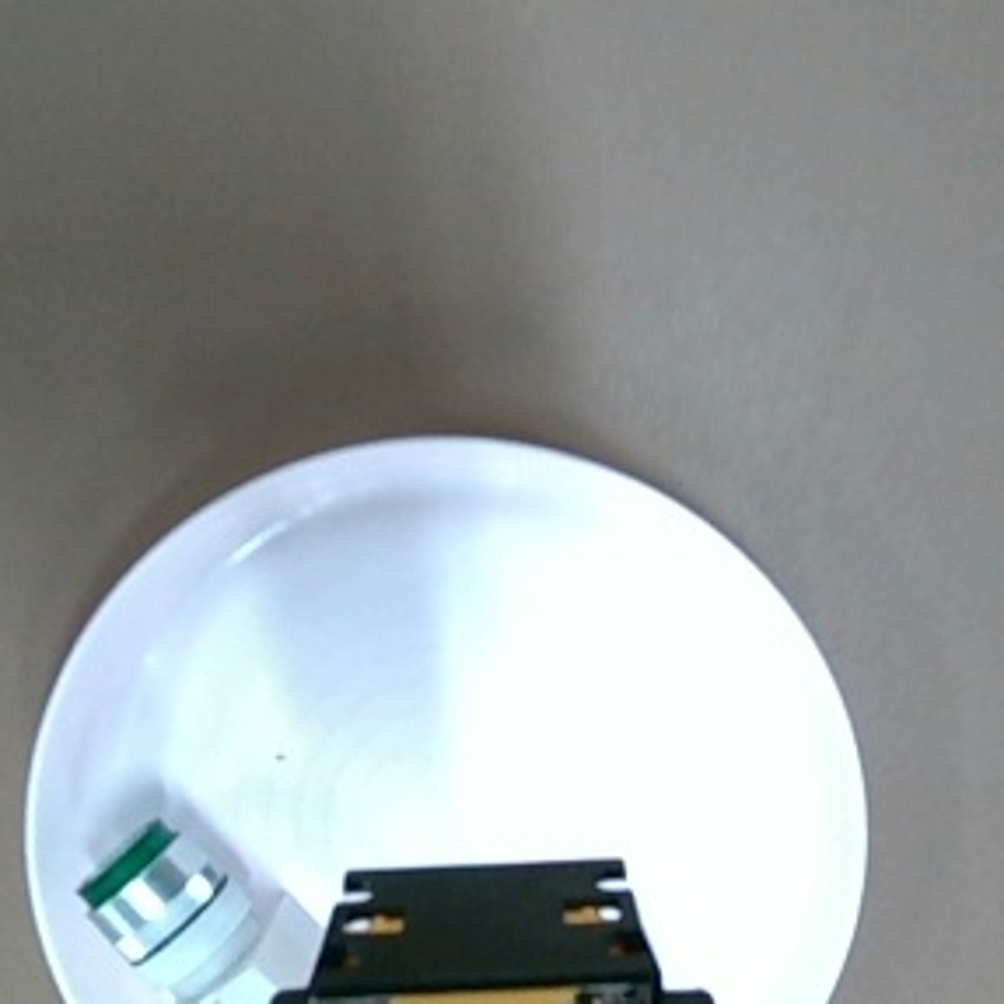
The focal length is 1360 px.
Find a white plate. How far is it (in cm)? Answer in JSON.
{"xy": [418, 648], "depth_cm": 30.0}
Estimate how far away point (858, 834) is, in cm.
30.0
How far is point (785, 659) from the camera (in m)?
0.297
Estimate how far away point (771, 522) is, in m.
0.303
